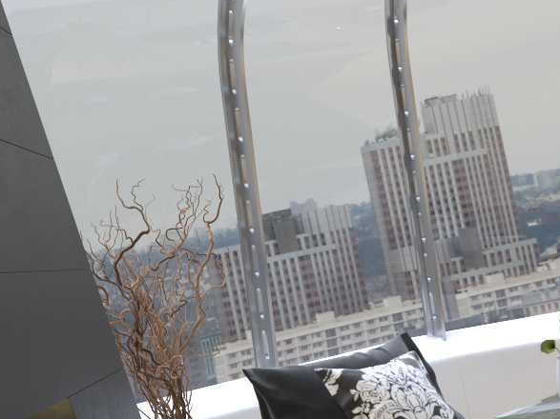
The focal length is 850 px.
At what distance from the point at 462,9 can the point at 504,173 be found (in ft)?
3.74

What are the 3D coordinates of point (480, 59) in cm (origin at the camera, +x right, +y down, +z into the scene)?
(132, -99, 560)

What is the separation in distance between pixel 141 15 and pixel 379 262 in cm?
232

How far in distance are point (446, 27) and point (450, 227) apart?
1373 mm

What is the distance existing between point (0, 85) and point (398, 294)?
12.4 ft

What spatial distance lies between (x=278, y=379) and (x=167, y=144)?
1.89 metres

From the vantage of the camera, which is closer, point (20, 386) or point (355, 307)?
point (20, 386)

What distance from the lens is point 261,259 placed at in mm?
5364

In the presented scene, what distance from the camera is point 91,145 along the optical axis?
17.0 feet

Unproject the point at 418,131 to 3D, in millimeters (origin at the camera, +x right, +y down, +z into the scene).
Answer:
(903, -506, 5529)

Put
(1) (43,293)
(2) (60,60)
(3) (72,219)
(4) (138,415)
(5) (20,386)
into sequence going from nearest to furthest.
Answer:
(5) (20,386), (1) (43,293), (3) (72,219), (4) (138,415), (2) (60,60)

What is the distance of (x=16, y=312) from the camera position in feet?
8.41

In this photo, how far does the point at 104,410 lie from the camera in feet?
10.6

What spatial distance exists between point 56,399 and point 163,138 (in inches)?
109

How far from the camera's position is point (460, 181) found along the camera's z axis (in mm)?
5838

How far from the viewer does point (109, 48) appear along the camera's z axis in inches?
199

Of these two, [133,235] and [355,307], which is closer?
[133,235]

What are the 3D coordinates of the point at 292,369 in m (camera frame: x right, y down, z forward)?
(0.06, 0.78, 4.09)

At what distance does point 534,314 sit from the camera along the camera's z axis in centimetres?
598

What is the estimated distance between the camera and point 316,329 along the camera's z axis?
19.2 feet

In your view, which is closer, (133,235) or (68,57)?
(68,57)

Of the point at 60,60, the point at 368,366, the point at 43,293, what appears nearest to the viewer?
the point at 43,293

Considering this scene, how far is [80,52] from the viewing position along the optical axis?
5.00 meters
